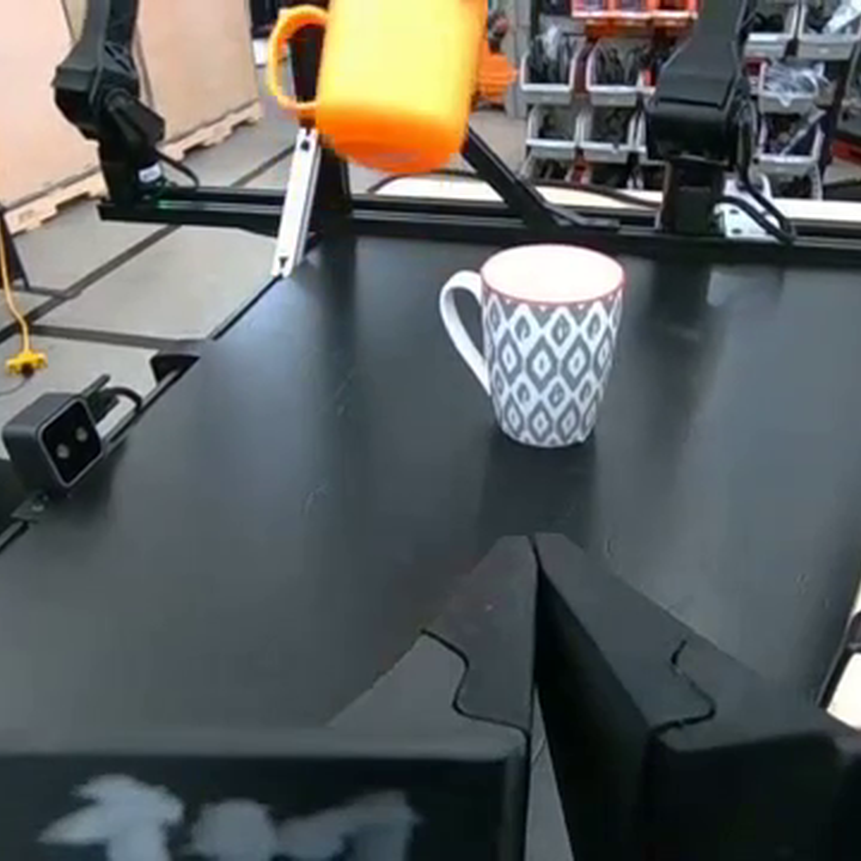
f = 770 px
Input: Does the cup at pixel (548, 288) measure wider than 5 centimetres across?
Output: yes
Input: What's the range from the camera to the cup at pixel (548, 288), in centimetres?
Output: 43.0 centimetres
